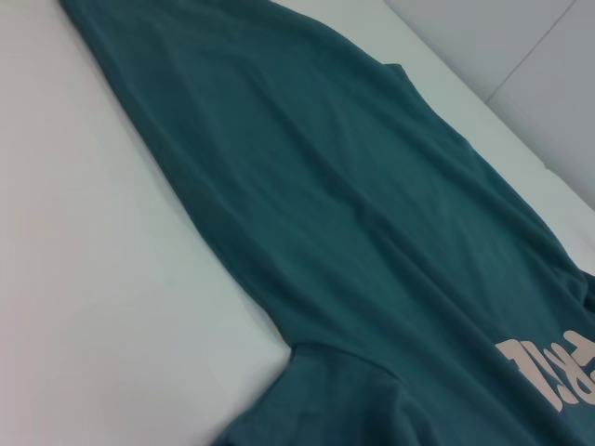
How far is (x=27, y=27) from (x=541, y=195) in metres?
0.663

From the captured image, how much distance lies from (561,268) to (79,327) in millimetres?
472

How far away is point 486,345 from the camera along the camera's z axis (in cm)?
36.0

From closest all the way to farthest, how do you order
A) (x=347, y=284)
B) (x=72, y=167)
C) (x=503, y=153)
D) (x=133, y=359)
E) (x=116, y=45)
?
(x=133, y=359), (x=72, y=167), (x=347, y=284), (x=116, y=45), (x=503, y=153)

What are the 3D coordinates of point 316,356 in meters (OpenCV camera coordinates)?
(0.012, 0.060, 0.262)

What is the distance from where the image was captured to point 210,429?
21.2 cm

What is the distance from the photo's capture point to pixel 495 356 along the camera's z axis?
35.3 centimetres

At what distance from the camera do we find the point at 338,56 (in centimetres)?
63.9

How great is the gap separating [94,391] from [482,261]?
358 millimetres

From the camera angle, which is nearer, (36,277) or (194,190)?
(36,277)

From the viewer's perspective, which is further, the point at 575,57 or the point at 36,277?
the point at 575,57

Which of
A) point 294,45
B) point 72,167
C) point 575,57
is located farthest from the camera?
point 575,57

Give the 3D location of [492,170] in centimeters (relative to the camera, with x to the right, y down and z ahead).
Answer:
(23.9, -6.8, 67.9)

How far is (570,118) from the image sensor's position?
96.0 cm

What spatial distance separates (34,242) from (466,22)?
3.468 ft

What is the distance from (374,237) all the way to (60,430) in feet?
0.853

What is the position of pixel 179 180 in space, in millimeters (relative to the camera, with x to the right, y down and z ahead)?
(-62, -26, 314)

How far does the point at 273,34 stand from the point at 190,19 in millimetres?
117

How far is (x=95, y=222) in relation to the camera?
258mm

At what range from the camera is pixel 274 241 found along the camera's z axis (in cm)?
32.0

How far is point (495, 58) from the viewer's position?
1.059m

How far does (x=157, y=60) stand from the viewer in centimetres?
40.6
